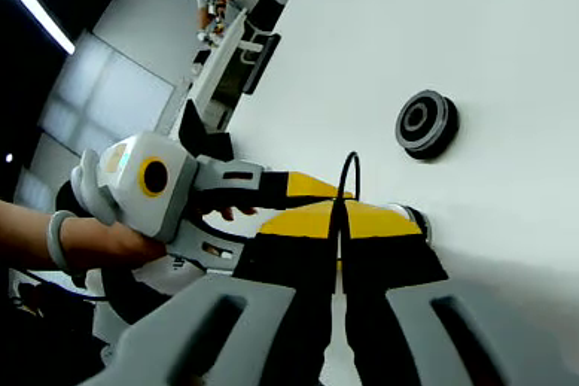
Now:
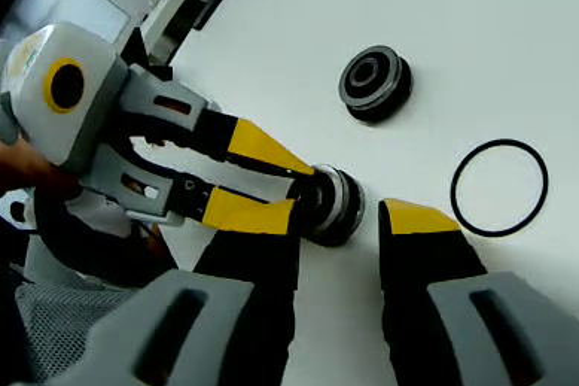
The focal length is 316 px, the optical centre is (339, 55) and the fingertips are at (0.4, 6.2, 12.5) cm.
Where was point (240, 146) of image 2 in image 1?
[296, 191]
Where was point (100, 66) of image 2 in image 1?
[177, 160]
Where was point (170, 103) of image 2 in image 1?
[235, 175]
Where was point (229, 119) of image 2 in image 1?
[283, 174]
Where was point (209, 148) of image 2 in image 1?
[272, 201]
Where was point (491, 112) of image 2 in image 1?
[531, 133]
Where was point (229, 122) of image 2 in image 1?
[283, 176]
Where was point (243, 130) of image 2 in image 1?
[296, 180]
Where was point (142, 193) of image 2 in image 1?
[219, 255]
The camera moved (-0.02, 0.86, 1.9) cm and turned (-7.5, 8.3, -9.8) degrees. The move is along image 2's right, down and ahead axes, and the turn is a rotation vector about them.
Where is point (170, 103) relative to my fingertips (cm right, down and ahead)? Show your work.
In image 1: (235, 175)
Lens distortion: too large to triangulate
Estimated depth ≈ 16.1 cm
Right of the camera ≈ -9.7 cm
Down from the camera ≈ 2.8 cm
Offset = (right, down, depth) - fingertips = (-9.7, 2.8, 16.1) - (0.4, 6.2, 12.5) = (-10.1, -3.4, 3.6) cm
Between the fingers? no
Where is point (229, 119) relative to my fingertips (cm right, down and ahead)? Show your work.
In image 1: (283, 174)
Lens distortion: too large to triangulate
Estimated depth ≈ 15.7 cm
Right of the camera ≈ -5.8 cm
Down from the camera ≈ 3.4 cm
Offset = (right, down, depth) - fingertips = (-5.8, 3.4, 15.7) - (0.4, 6.2, 12.5) = (-6.2, -2.8, 3.2) cm
Between the fingers? no
